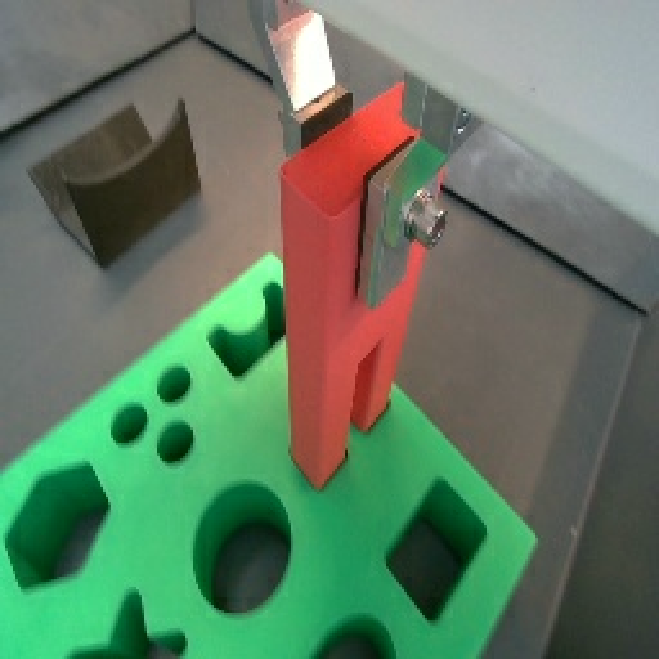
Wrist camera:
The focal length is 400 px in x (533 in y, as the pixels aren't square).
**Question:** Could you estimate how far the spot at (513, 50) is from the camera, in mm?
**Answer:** about 64mm

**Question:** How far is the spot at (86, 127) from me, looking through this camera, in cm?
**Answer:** about 48cm

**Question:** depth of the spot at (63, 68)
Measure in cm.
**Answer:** about 50cm

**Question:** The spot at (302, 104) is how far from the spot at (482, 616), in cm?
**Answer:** about 20cm

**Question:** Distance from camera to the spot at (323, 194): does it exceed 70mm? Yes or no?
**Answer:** yes

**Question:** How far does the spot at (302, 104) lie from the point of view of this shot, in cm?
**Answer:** about 12cm

